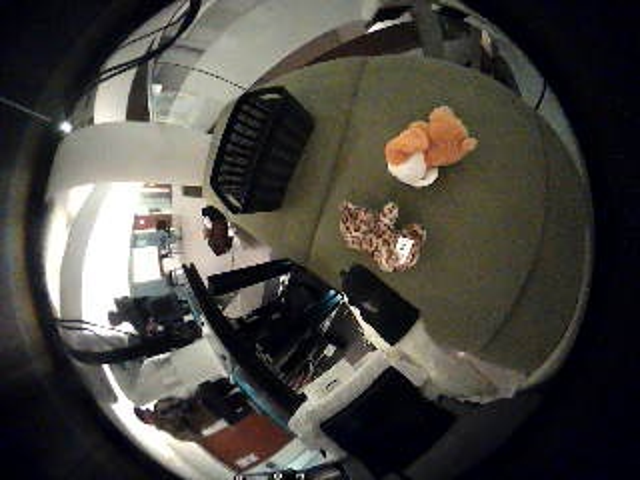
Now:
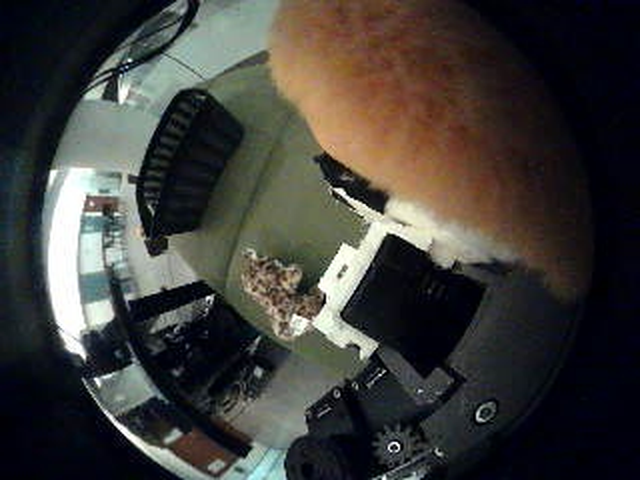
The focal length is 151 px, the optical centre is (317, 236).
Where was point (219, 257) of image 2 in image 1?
[304, 226]
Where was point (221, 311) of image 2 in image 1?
[293, 290]
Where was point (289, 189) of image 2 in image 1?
[367, 155]
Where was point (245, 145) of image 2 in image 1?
[317, 129]
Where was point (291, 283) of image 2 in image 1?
[389, 218]
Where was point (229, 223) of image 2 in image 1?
[313, 194]
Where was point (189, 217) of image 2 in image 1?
[275, 194]
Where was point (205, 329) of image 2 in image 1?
[276, 310]
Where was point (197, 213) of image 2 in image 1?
[281, 191]
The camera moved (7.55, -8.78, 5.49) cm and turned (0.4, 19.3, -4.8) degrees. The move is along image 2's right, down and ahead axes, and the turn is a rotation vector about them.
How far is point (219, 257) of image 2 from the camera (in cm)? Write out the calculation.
Same point in image 1: (304, 226)
Lens distortion: too large to triangulate
Estimated depth ≈ 34.6 cm
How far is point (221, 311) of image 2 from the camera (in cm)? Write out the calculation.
Same point in image 1: (293, 290)
Lens distortion: too large to triangulate
Estimated depth ≈ 50.5 cm
